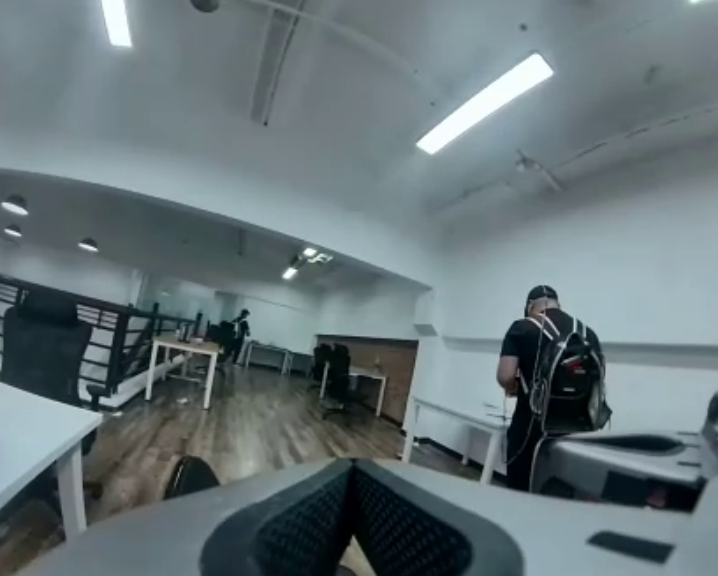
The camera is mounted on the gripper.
[request] Does point (479, 184) appear closer to the camera than point (428, 256) in this picture?
[reply] Yes.
[request] Checking: how far is point (261, 437) from my camera right now?
[reply] 2.37m or so.
[request] Say the depth of point (310, 457).
[reply] It's roughly 2.18m from the lens.
